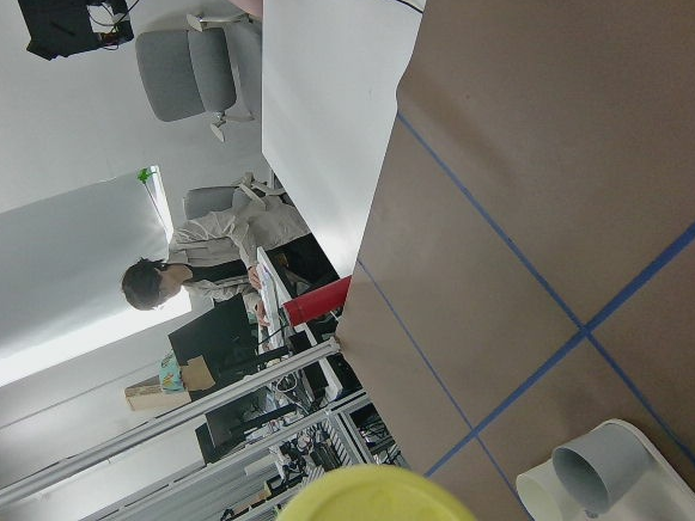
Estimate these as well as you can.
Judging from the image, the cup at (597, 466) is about ten centimetres long.
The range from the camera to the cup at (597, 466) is fifty-seven centimetres.
